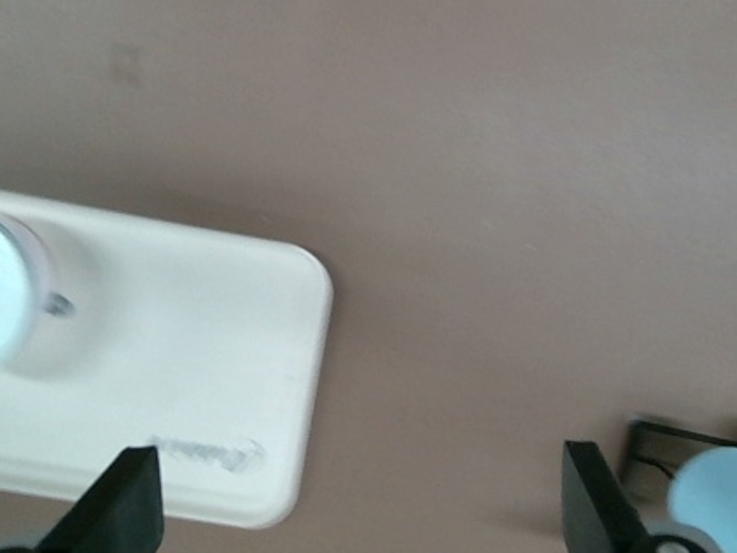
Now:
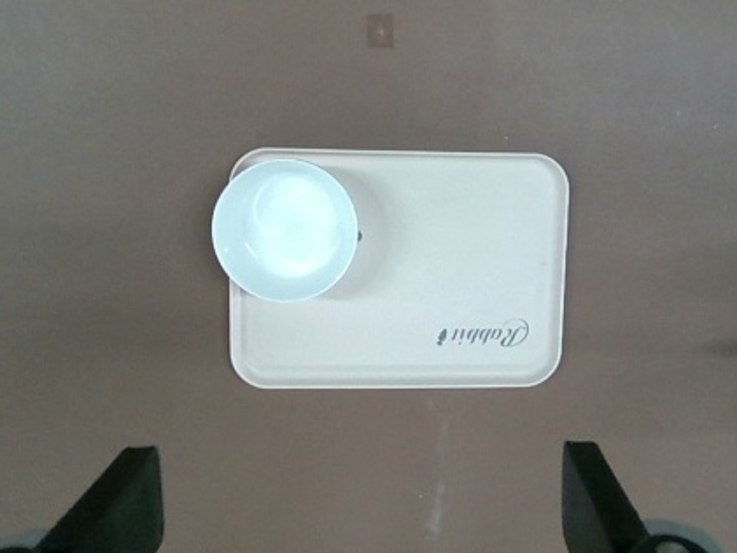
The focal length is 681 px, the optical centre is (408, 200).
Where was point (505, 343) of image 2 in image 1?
[230, 468]
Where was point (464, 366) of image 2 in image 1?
[175, 488]
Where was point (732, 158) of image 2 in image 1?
[548, 288]
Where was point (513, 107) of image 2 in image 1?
[279, 183]
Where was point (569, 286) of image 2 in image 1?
[321, 411]
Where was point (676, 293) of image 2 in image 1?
[455, 442]
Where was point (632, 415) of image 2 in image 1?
out of view
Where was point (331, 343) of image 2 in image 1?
[15, 432]
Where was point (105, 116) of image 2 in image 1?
out of view
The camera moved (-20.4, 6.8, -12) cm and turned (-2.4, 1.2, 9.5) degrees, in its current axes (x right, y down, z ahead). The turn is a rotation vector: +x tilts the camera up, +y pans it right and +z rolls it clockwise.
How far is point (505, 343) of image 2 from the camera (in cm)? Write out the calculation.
In image 1: (230, 468)
Lens distortion: small
Corrected for the turn = (230, 468) rotated by (2.4, -1.2, -9.5) degrees = (262, 463)
Disparity in x = 262 - 505 = -243 px
Pixels from centre = 262 - 408 = -146 px
Depth = (focal length · move right - pixels from centre · move ahead) / disparity = (681 · (-20.4) - (-146) · (-12)) / (-243) = (-13892.4 - 1752) / (-243) = -15644.4 / (-243) = 64.4 cm
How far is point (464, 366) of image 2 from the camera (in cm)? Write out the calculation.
In image 1: (175, 488)
Lens distortion: small
Corrected for the turn = (175, 488) rotated by (2.4, -1.2, -9.5) degrees = (211, 492)
Disparity in x = 211 - 464 = -253 px
Pixels from centre = 211 - 408 = -197 px
Depth = (focal length · move right - pixels from centre · move ahead) / disparity = (681 · (-20.4) - (-197) · (-12)) / (-253) = (-13892.4 - 2364) / (-253) = -16256.4 / (-253) = 64.3 cm
